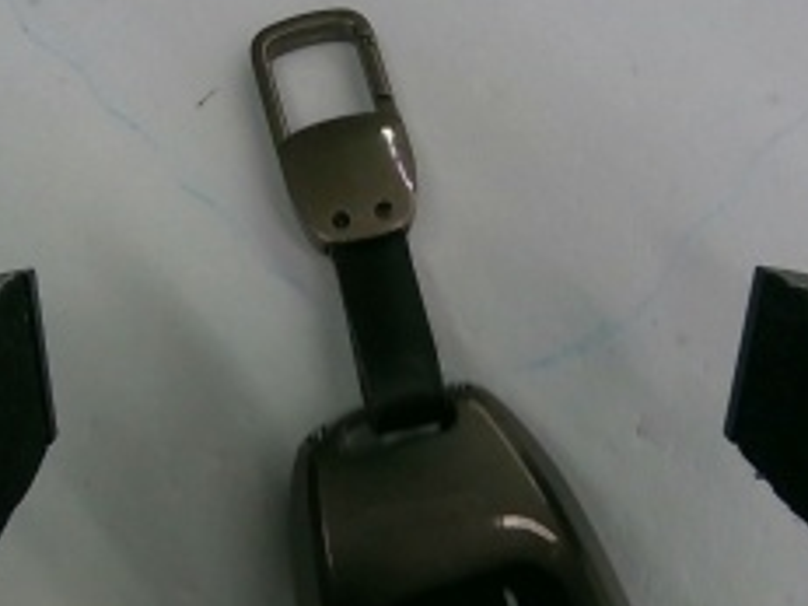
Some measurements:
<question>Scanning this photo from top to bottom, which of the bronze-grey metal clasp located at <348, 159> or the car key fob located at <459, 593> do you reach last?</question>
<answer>The car key fob</answer>
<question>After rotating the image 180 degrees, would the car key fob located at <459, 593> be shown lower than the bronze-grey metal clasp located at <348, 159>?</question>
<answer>No</answer>
